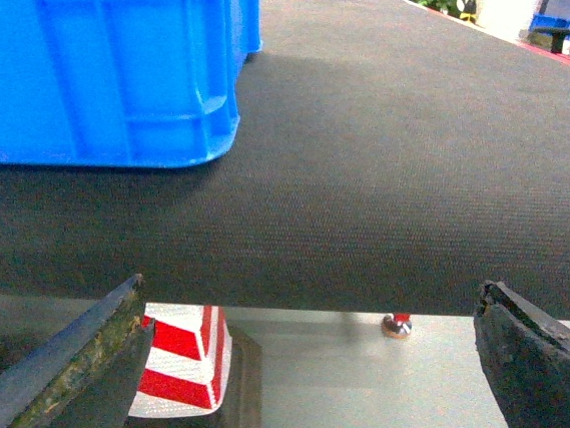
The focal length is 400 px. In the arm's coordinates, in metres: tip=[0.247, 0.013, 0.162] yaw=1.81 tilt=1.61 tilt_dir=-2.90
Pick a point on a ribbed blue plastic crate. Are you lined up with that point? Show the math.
Ribbed blue plastic crate: pixel (91, 57)
Spot straight below the gripper: (303, 389)
Offset right in the picture ≈ -0.097 m
Offset up in the picture ≈ 0.115 m
Picture right, in the arm's axes = (cos(yaw), sin(yaw)) = (cos(1.81), sin(1.81)) = (-0.237, 0.972)
Picture up, in the arm's axes = (-sin(yaw), cos(yaw)) = (-0.972, -0.237)
Move = offset right × picture right + offset up × picture up = -0.097 × (-0.237, 0.972) + 0.115 × (-0.972, -0.237) = (-0.089, -0.122) m
New position = tip + move = (0.247, 0.013) + (-0.089, -0.122) = (0.158, -0.109) m
Length of the move = √((-0.089)² + (-0.122)²) = 0.151 m
Lined up (within 0.02 m)? 0.151 ≥ 0.02, so no
